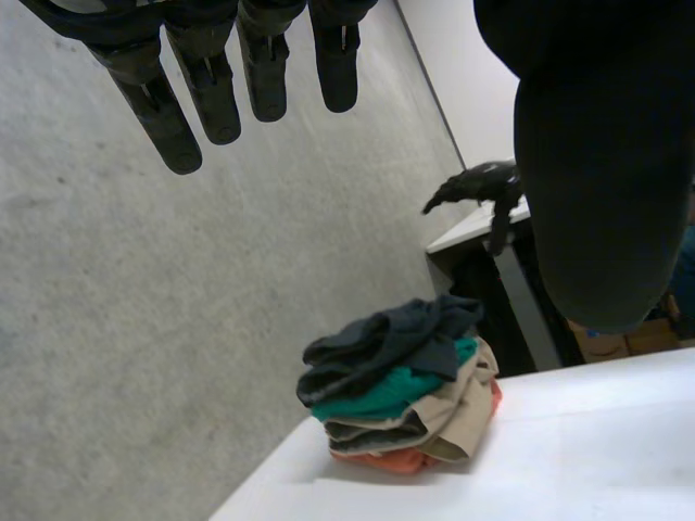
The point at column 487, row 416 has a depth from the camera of 54.8 cm.
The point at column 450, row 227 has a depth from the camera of 213.3 cm.
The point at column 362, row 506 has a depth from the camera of 54.4 cm.
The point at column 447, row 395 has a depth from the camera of 53.5 cm.
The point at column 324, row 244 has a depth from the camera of 120.0 cm.
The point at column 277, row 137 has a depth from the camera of 117.9 cm.
